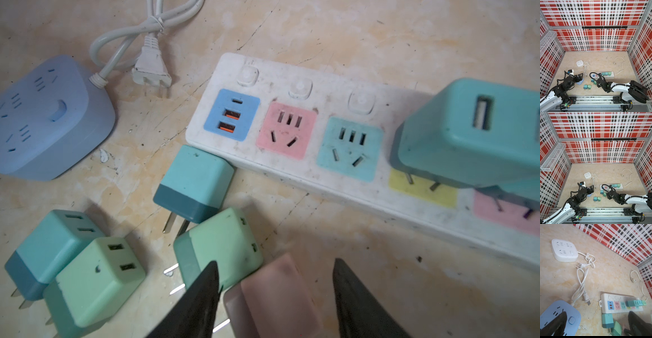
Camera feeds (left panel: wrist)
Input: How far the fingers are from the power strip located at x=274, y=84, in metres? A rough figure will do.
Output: Around 0.12 metres, I'd say.
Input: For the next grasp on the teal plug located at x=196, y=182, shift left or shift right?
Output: Left.
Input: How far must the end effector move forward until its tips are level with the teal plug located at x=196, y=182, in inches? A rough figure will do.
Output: Around 2 inches forward.
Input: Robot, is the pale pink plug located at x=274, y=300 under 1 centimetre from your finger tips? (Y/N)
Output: N
